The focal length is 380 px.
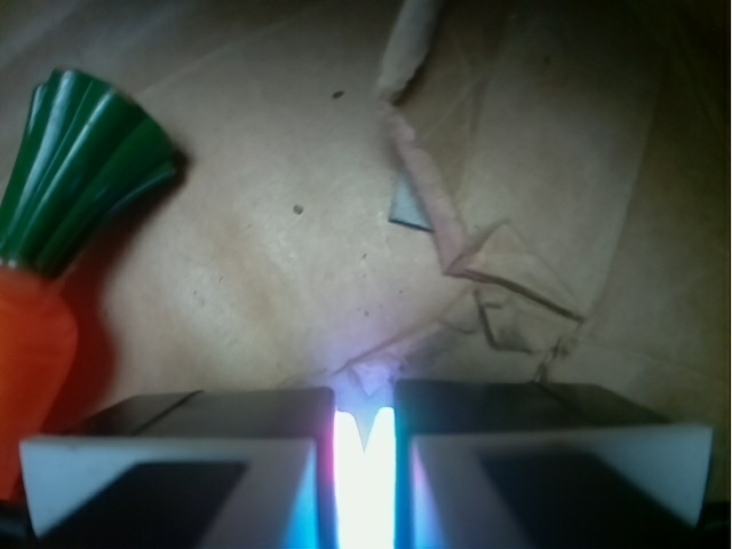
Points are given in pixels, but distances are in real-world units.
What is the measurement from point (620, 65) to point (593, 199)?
1.06 inches

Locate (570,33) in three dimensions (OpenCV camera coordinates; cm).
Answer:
(4.1, -4.6, 6.5)

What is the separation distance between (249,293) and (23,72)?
68 millimetres

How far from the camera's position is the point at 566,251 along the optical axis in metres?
0.063

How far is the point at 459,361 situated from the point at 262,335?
35 mm

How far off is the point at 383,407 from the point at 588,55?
0.074m

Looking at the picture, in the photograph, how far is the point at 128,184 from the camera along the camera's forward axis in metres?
0.060

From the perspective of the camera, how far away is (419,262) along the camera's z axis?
2.60 inches

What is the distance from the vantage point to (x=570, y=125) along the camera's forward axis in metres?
0.064

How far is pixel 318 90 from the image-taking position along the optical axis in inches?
2.72

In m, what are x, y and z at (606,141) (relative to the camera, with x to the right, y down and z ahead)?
(0.046, -0.025, 0.064)

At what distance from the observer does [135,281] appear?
0.229ft

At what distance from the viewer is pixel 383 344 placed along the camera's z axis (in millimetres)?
66

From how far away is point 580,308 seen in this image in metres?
0.062

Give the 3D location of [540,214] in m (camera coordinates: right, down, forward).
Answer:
(0.033, -0.011, 0.064)

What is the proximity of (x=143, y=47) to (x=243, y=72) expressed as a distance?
2.2cm

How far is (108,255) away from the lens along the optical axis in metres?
0.071

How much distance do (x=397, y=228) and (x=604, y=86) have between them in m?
0.046
